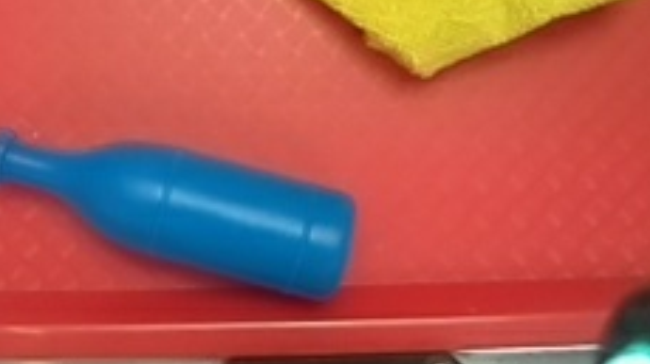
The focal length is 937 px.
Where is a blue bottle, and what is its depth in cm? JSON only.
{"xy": [176, 213], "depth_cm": 26.6}
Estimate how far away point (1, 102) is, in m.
0.289
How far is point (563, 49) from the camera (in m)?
0.293
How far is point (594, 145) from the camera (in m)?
0.291
